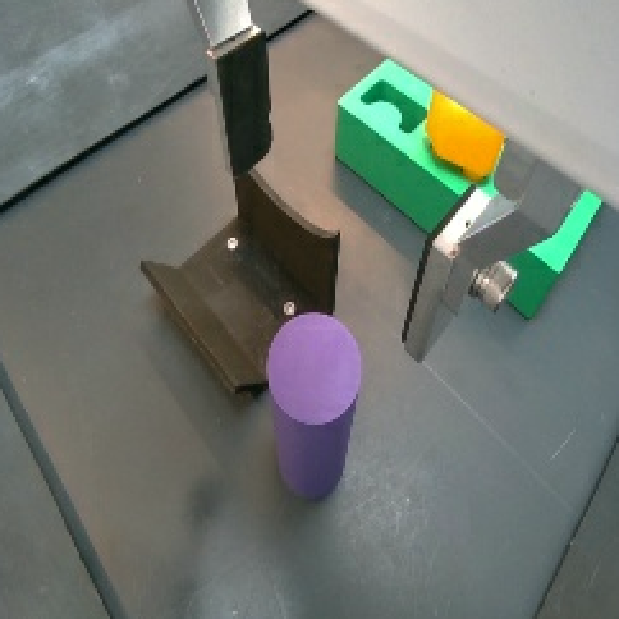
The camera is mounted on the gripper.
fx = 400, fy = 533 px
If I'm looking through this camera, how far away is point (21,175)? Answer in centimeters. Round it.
40cm.

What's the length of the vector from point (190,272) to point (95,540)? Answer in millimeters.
171mm.

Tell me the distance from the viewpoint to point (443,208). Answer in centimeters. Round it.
35cm.

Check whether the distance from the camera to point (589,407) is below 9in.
No.

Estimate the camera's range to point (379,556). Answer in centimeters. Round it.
26cm.

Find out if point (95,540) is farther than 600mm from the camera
No.

